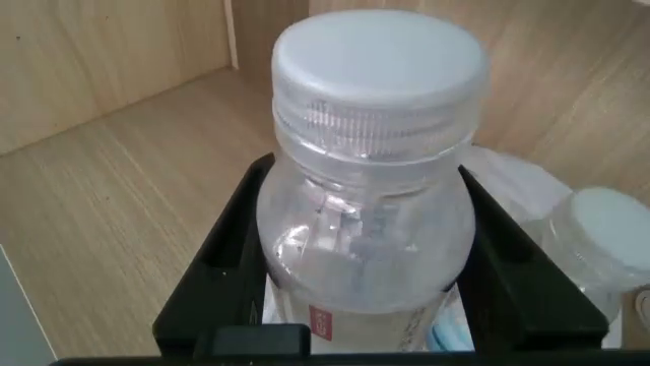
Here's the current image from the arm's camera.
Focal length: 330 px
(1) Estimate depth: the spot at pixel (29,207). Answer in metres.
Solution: I'd estimate 0.287 m.
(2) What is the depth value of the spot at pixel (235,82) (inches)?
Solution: 16.9 in, roughly.
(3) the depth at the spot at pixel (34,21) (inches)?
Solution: Its depth is about 11.7 in.
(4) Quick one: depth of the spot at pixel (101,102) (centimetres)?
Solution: 37.9 cm.
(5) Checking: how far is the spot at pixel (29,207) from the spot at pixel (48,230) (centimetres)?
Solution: I'd say 3.3 cm.
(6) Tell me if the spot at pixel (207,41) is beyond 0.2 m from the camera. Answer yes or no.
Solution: yes
